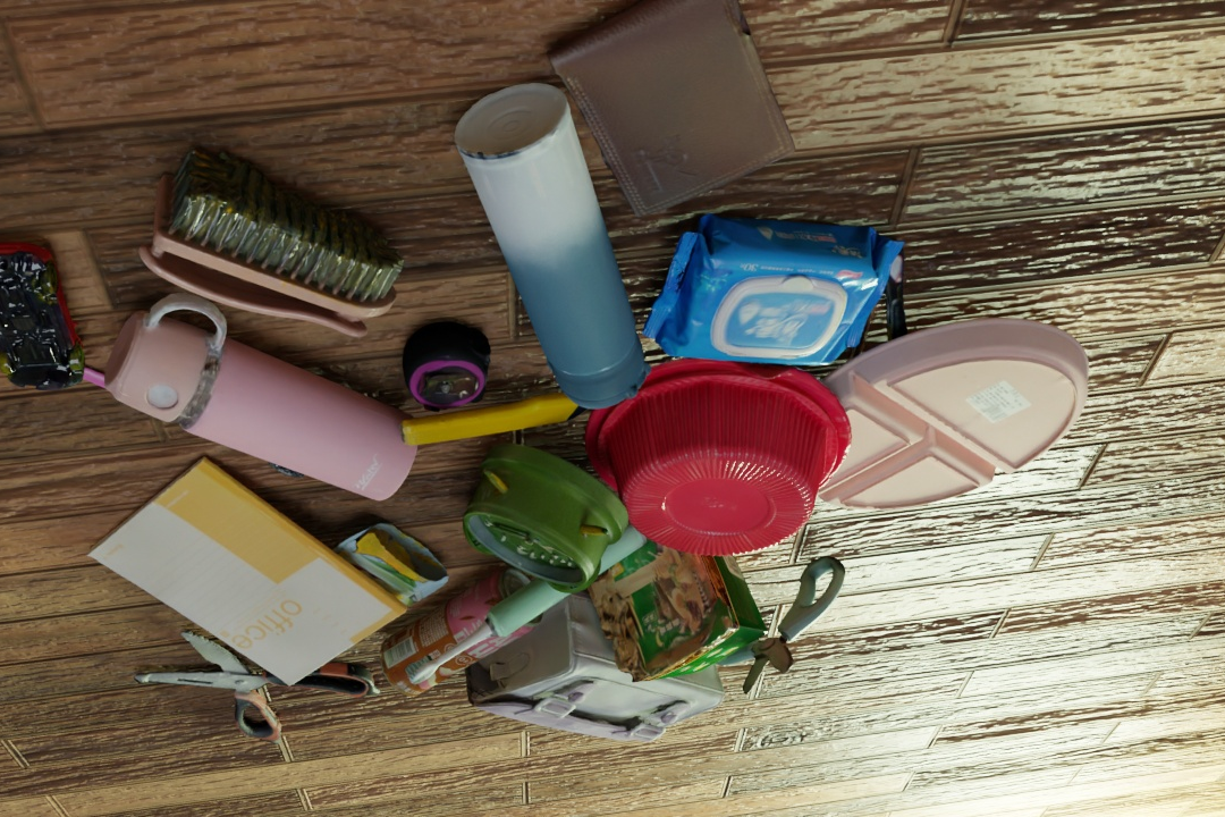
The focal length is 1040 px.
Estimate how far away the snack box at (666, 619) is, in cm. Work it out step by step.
Edges: (604, 634), (741, 576)
True size across the view ~ 12.7 cm
Size in pixels = sqrt((741 - 604)**2 + (634 - 576)**2) = 149 px
Distance from the camera = focal length * true size / size in pixels = 1040 * 12.7 / 149 = 88.6 cm
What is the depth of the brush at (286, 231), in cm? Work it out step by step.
Edges: (158, 187), (393, 304)
True size across the view ~ 15.1 cm
Size in pixels = sqrt((393 - 158)**2 + (304 - 187)**2) = 263 px
Distance from the camera = focal length * true size / size in pixels = 1040 * 15.1 / 263 = 59.7 cm
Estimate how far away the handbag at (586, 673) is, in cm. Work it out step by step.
Edges: (491, 654), (718, 704)
True size across the view ~ 21.4 cm
Size in pixels = sqrt((718 - 491)**2 + (704 - 654)**2) = 232 px
Distance from the camera = focal length * true size / size in pixels = 1040 * 21.4 / 232 = 95.9 cm
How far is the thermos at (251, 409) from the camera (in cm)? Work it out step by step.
Edges: (120, 330), (409, 474)
True size across the view ~ 20.8 cm
Size in pixels = sqrt((409 - 120)**2 + (474 - 330)**2) = 323 px
Distance from the camera = focal length * true size / size in pixels = 1040 * 20.8 / 323 = 67.0 cm
